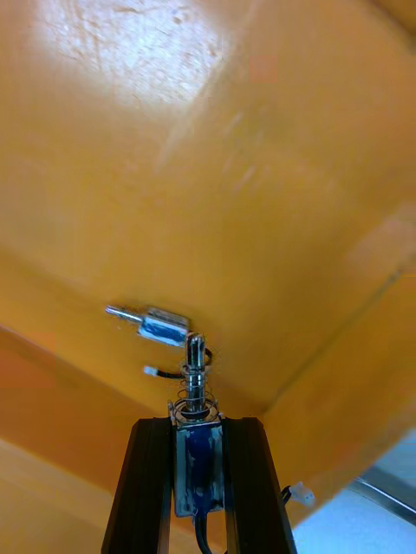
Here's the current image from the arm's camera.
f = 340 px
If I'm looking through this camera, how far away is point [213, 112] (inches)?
7.1
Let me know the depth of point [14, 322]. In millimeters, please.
226
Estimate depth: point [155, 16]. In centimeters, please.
16.6
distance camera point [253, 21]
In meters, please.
0.165
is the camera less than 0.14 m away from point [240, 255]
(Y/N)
N
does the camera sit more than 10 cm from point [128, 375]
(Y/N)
Y
